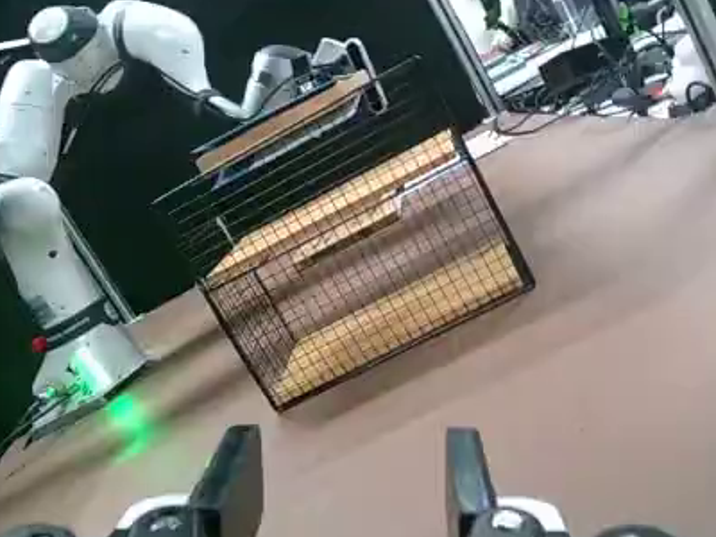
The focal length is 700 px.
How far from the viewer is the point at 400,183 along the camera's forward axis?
2.141ft

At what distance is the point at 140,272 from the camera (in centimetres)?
186.0

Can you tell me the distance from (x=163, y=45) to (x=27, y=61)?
0.258m

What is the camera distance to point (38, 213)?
1.124 metres

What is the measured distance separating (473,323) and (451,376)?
9.2 centimetres

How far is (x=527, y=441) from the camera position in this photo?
0.452m

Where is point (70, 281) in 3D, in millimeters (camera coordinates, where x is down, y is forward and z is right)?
(20, 1180, -476)

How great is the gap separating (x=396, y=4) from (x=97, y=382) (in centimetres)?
117.8

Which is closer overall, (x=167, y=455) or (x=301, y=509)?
(x=301, y=509)

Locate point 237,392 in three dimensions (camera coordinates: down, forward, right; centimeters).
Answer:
(15.0, 86.8, -14.6)

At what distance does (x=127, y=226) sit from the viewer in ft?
6.013

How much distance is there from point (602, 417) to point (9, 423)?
3.555ft

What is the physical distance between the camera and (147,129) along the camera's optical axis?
5.850 feet

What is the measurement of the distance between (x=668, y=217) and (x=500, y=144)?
2.731 feet

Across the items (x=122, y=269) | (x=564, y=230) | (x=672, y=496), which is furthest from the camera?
(x=122, y=269)

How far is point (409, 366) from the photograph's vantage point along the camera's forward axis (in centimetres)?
66.4

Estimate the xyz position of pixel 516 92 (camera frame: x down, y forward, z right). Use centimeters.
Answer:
(-48.9, 186.8, 43.9)

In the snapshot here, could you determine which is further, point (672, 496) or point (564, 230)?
point (564, 230)

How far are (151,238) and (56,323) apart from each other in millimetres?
691

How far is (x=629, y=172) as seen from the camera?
83.4cm

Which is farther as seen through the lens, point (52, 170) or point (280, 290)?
point (52, 170)

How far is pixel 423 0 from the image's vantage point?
1764 millimetres

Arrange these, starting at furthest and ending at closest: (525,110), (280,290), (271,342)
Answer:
(525,110)
(280,290)
(271,342)
